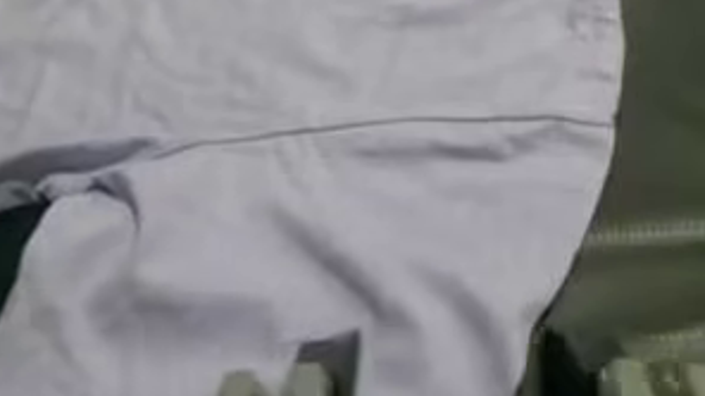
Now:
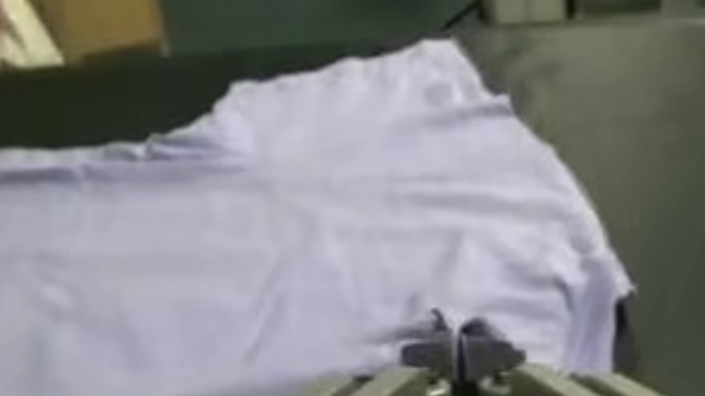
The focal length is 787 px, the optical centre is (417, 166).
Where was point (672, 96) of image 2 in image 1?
out of view
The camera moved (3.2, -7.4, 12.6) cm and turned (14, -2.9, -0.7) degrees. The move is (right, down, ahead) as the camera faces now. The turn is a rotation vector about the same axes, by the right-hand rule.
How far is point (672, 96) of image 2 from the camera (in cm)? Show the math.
Match in image 1: out of view, so can't triangulate
Depth by eye ≈ 43.4 cm
